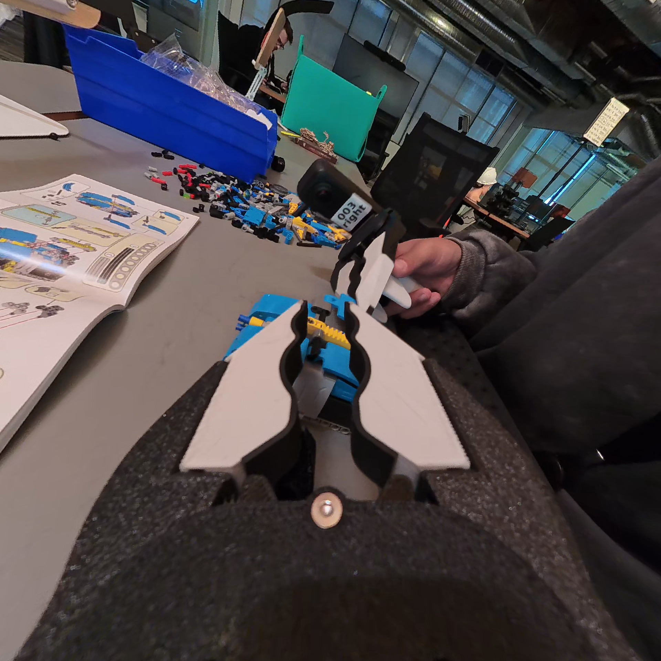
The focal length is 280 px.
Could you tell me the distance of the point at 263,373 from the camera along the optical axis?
88mm

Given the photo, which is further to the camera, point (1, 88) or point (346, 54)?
point (346, 54)

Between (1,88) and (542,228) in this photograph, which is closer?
(1,88)

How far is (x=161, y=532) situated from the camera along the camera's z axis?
0.170 ft

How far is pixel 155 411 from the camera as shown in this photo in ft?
0.540

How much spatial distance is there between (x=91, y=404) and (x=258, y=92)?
314.5cm

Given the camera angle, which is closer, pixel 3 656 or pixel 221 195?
pixel 3 656

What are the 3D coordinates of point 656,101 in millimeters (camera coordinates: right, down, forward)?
(4252, -2991, 3615)

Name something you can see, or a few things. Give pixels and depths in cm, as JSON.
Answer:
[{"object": "blue bin", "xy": [161, 103], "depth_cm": 42.5}, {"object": "yellow toothed rack", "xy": [327, 331], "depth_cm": 18.4}, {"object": "green folding crate", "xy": [329, 107], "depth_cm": 121.9}, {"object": "partly built brick model", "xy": [323, 352], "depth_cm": 17.5}, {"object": "open instruction booklet", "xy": [67, 257], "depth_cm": 20.1}, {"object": "grey bench", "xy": [171, 343], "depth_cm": 20.3}]

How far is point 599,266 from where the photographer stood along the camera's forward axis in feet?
0.850

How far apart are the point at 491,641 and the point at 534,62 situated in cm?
681.5

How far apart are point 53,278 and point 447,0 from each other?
653.9 centimetres

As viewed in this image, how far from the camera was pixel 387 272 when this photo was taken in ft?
0.755

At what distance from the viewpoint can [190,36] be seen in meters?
4.820

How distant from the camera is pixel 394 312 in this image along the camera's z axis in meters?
0.307

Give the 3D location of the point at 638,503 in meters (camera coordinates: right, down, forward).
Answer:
(0.213, 0.120, 0.192)

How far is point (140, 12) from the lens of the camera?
3689mm
